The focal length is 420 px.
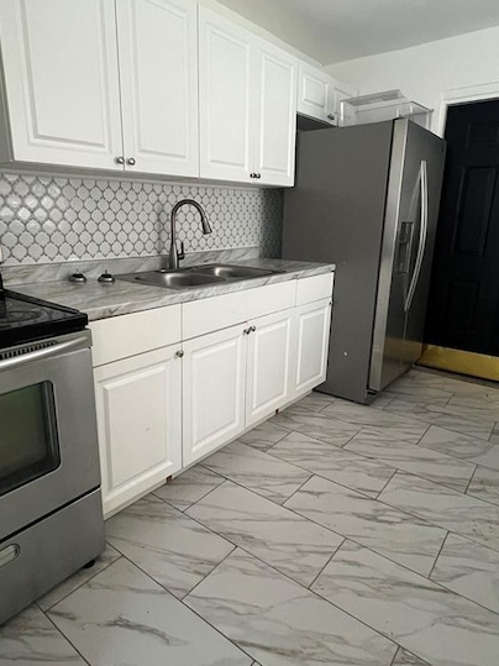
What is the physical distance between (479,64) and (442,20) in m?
0.44

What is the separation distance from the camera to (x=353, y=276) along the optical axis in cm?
278

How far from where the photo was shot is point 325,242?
9.37 ft

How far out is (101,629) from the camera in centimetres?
130

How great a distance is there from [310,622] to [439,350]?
110 inches

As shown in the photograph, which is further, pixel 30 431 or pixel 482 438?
pixel 482 438

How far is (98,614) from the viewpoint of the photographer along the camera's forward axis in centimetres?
135

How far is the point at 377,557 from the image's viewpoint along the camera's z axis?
5.37 ft

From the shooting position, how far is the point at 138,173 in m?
1.86

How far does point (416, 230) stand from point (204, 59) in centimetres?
170

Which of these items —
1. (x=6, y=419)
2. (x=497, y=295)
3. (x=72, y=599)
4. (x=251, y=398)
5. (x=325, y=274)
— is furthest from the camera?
(x=497, y=295)

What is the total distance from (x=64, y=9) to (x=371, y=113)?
2.31m

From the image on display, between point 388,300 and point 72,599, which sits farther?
point 388,300

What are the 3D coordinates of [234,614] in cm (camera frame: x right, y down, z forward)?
(-5, 91, 138)

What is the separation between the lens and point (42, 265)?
1.85m

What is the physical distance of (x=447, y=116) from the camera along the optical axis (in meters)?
3.22

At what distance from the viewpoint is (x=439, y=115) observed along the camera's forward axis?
3182mm

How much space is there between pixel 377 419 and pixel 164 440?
1475 mm

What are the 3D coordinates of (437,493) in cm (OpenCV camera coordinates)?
(87, 75, 203)

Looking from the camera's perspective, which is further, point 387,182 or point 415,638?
point 387,182

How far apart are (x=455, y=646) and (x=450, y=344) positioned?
8.50 feet

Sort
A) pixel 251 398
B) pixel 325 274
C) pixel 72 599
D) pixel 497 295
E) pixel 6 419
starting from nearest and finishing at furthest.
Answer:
1. pixel 6 419
2. pixel 72 599
3. pixel 251 398
4. pixel 325 274
5. pixel 497 295

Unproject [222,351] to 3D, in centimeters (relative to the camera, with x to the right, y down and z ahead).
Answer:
(-14, 9, 206)
